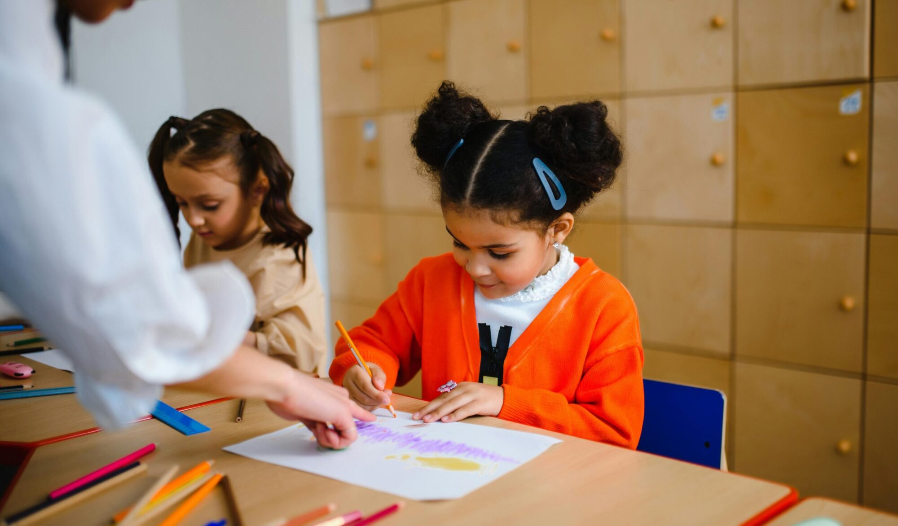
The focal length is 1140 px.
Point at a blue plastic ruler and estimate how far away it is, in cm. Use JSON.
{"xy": [178, 419], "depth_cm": 135.7}
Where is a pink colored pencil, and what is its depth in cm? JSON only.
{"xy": [102, 471], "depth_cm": 117.7}
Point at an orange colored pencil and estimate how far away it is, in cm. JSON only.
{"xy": [171, 485], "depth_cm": 113.2}
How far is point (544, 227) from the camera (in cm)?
150.3
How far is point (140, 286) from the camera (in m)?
0.946
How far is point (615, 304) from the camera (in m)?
1.492
